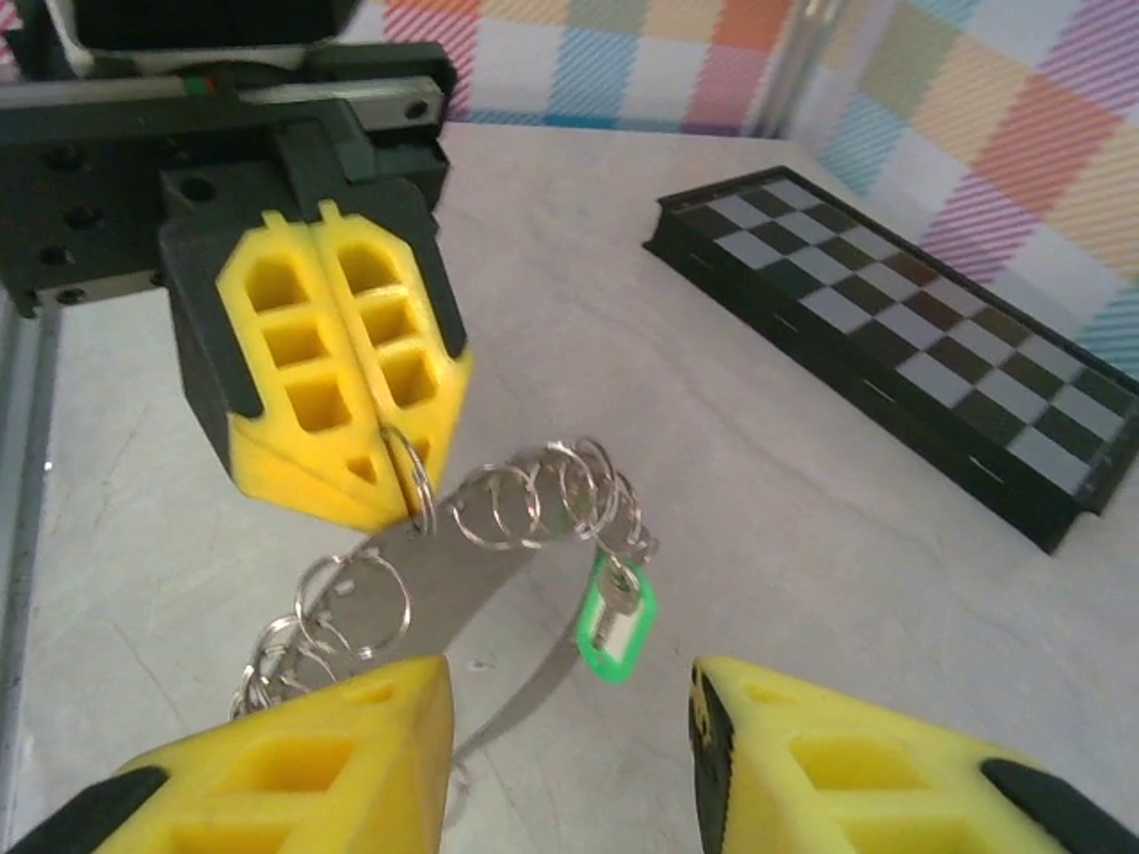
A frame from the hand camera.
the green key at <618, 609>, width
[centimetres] 1.6cm
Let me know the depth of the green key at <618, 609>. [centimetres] 16.4cm
